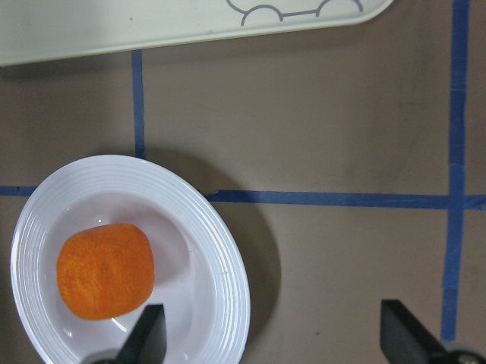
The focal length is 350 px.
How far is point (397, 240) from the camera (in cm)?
25.5
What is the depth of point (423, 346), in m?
0.110
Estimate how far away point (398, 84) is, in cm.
24.4
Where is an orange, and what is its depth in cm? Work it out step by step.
Pixel: (105, 262)
Endpoints: (96, 227), (114, 316)
Size in the image = √((114 − 96)² + (316 − 227)²) = 91 px
True size ≈ 6.7 cm
Depth = focal length × true size ÷ size in the image = 350 × 6.7 ÷ 91 = 25.8 cm
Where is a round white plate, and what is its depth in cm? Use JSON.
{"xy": [201, 283], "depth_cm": 28.8}
